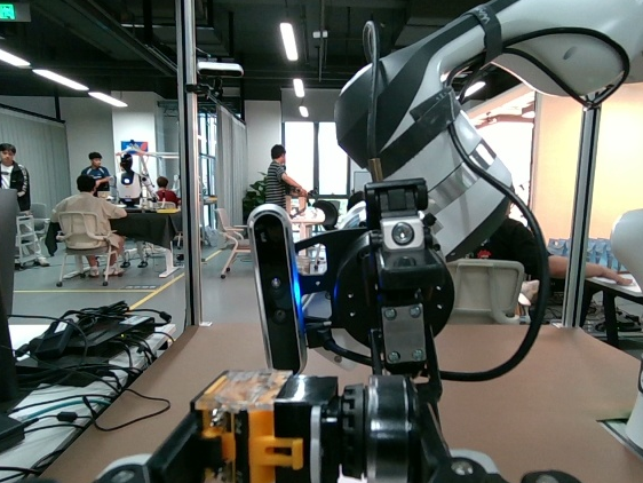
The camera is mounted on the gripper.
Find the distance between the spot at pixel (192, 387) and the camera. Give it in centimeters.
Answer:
The depth is 98 cm.
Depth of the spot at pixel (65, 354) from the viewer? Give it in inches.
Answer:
Around 41 in.
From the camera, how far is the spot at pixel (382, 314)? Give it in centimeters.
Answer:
About 27 cm.
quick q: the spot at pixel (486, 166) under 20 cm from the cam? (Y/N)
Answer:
N
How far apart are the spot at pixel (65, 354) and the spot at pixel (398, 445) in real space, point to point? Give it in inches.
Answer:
About 44 in, straight-line.
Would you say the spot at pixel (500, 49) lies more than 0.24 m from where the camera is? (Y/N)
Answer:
Y
